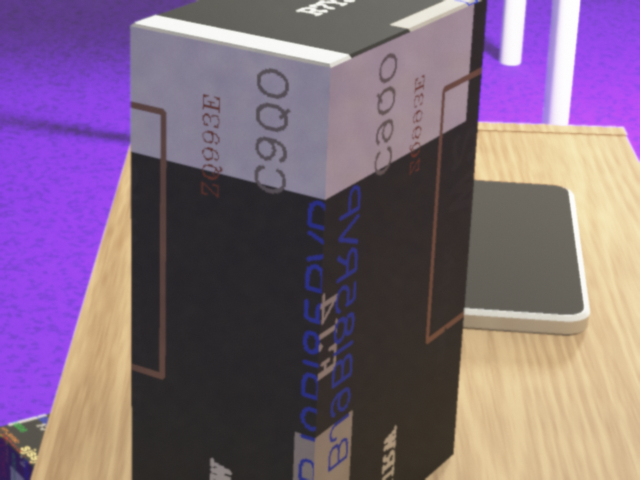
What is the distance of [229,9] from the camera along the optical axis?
48.1 cm

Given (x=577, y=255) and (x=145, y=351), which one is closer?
(x=145, y=351)

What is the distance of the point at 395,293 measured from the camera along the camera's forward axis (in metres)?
0.499

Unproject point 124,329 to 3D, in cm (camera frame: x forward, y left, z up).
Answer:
(64.1, 7.0, -3.2)

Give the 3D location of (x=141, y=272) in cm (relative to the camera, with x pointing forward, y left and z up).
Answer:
(49.0, 4.9, -0.9)

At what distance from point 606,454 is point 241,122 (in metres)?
0.186

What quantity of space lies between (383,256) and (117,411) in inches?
5.40

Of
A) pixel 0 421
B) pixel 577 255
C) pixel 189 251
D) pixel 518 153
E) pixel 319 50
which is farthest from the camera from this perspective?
pixel 0 421

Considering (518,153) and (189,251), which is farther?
(518,153)

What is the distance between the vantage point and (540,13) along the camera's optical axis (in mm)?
2565

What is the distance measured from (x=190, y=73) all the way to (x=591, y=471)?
19.2cm

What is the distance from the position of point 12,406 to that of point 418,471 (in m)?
0.895

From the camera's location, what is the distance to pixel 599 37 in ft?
8.061

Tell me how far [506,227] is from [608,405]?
0.140m

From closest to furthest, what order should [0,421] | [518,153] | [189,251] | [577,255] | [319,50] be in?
1. [319,50]
2. [189,251]
3. [577,255]
4. [518,153]
5. [0,421]

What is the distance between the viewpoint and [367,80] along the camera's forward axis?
45.5cm

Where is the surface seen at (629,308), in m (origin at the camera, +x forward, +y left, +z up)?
(0.674, -0.117, -0.026)

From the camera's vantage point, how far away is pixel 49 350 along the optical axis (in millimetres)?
1487

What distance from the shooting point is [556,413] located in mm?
593

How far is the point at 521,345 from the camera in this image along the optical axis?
64.1 cm

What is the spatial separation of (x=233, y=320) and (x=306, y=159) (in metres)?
0.054

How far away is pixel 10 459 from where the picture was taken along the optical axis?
102.1 cm
